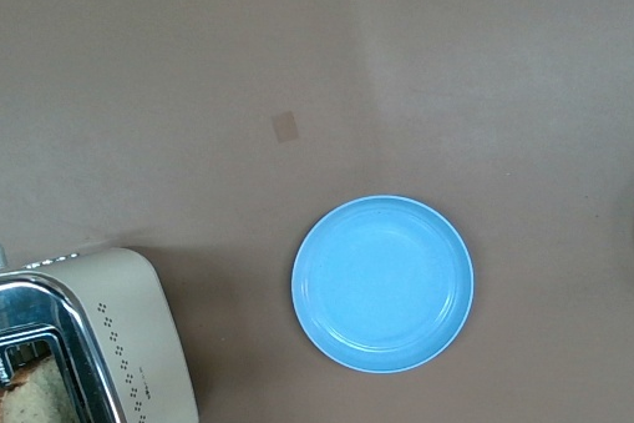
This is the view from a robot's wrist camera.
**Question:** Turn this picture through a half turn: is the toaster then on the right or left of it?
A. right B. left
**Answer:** A. right

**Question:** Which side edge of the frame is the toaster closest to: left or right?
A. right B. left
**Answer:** B. left

